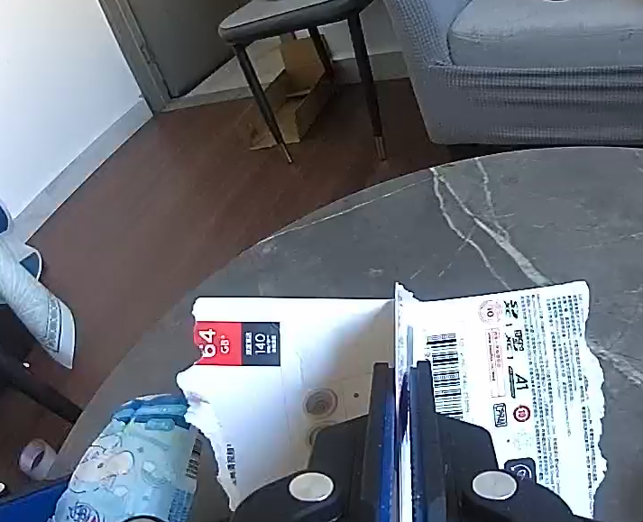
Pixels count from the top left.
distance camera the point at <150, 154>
Depth: 203.5 centimeters.

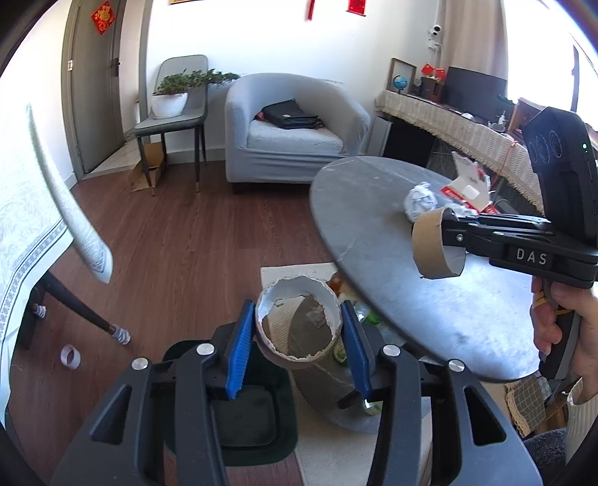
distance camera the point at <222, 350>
Depth: 7.8 centimeters.

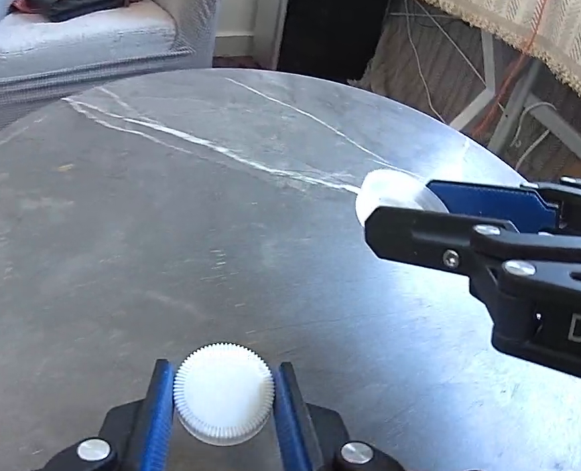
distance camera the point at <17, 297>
Depth: 15.1 centimeters.

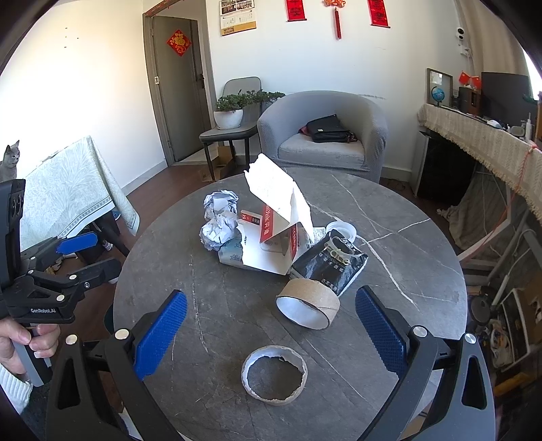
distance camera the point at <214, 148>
Depth: 256.2 centimeters.

